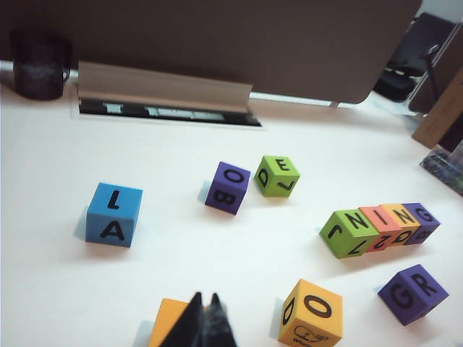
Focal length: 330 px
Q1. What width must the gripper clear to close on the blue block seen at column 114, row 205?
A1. 5.2 cm wide.

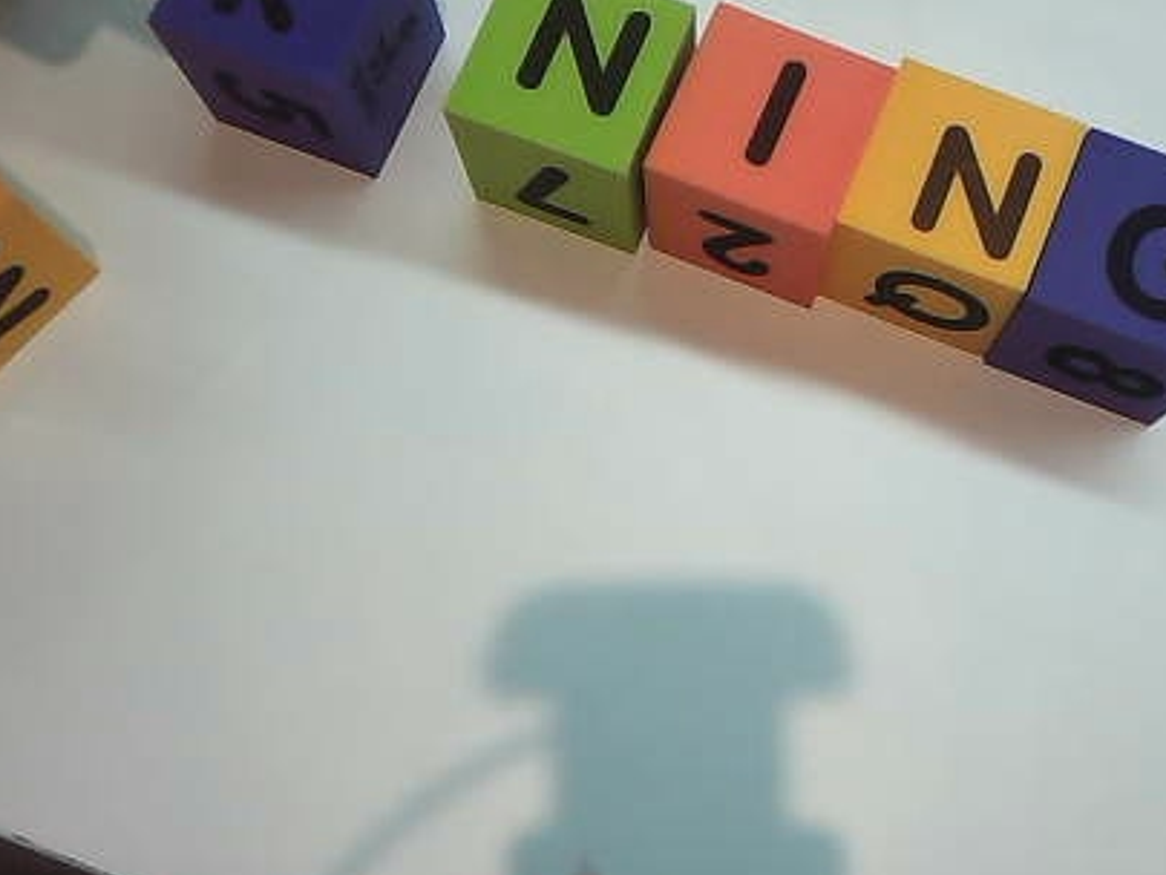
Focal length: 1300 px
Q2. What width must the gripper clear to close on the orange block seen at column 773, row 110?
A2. 4.9 cm wide.

